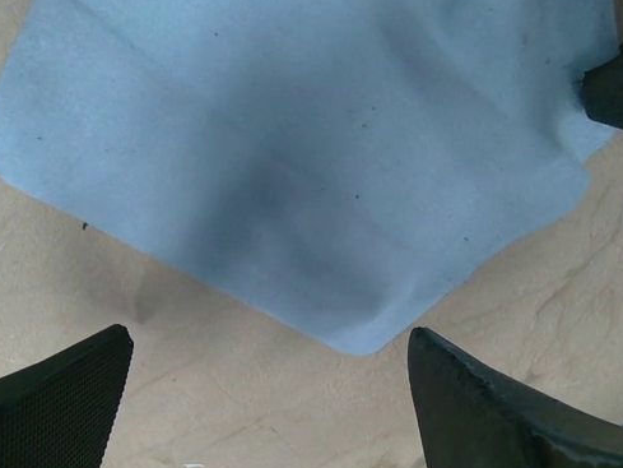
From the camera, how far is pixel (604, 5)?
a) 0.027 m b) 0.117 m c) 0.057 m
b

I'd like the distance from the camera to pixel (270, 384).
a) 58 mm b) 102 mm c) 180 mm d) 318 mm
c

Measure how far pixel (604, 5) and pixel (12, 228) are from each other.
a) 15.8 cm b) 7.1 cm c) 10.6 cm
a

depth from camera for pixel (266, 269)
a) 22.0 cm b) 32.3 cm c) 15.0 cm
c

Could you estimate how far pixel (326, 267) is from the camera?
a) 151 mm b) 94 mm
a

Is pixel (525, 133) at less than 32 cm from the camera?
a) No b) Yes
b

